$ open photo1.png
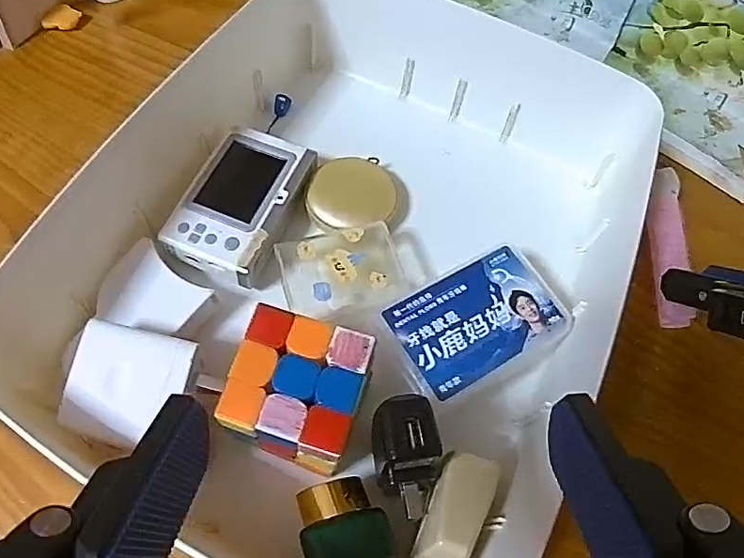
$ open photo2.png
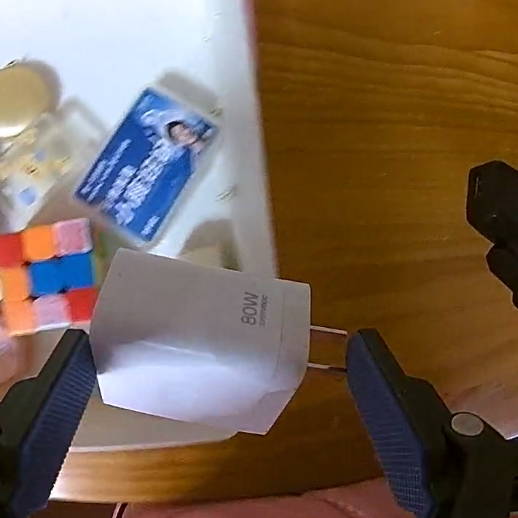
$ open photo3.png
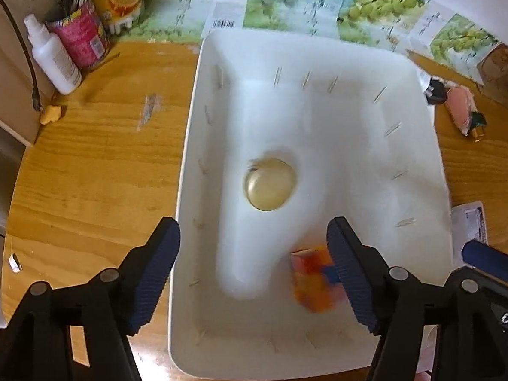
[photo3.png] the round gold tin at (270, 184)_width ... 5.1 cm.
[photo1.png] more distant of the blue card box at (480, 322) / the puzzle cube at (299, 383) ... The blue card box.
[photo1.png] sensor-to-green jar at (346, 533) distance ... 21.7 cm.
